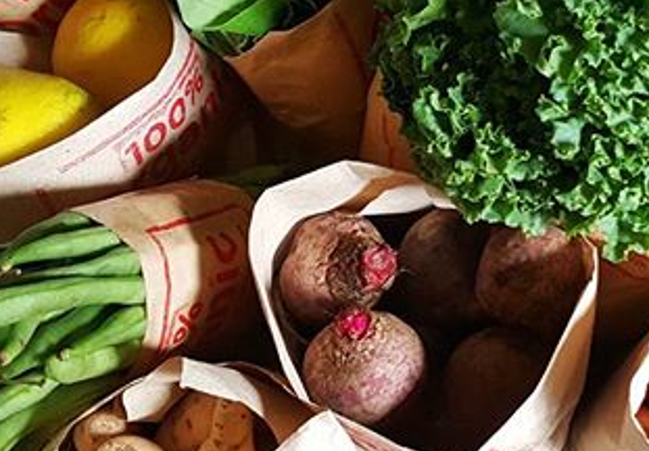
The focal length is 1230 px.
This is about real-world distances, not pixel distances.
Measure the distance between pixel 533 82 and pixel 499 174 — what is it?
0.19 ft

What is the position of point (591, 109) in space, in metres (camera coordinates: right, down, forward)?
(0.15, -0.06, 0.67)

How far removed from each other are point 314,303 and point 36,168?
21cm

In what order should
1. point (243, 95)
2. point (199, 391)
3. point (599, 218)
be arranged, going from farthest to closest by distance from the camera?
point (243, 95) > point (199, 391) > point (599, 218)

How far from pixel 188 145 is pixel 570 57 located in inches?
14.3

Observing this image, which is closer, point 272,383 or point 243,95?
point 272,383

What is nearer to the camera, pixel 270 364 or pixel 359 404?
pixel 359 404

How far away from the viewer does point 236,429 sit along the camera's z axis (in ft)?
2.73

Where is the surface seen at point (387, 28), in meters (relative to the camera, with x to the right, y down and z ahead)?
(0.04, -0.12, 0.76)

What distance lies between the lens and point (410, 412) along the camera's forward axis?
82cm

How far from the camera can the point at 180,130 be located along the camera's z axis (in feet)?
3.01

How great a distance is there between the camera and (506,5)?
2.21 ft

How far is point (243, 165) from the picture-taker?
102cm

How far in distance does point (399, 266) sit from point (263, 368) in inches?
4.7

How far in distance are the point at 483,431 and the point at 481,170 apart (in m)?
0.19

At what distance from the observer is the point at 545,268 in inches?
31.0

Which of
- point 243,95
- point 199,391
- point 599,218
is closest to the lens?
point 599,218

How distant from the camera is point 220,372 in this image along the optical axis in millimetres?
793

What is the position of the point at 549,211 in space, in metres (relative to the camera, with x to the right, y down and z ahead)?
(0.14, -0.01, 0.74)

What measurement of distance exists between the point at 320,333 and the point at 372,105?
0.17 metres

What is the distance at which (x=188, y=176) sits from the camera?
0.96 metres

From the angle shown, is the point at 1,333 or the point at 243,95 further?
the point at 243,95

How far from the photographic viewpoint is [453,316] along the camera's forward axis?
86cm
